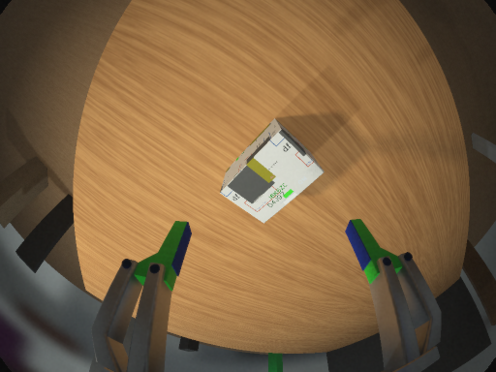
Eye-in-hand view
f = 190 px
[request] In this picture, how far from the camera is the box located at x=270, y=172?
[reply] 13.8 centimeters.
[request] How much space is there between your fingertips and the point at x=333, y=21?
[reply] 17.6 centimeters.
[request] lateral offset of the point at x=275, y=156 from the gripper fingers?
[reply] Right by 0.6 centimeters.
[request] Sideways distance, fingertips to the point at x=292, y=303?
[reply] Right by 8.2 centimeters.
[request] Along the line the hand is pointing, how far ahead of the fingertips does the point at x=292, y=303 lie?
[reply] 9.1 centimeters.
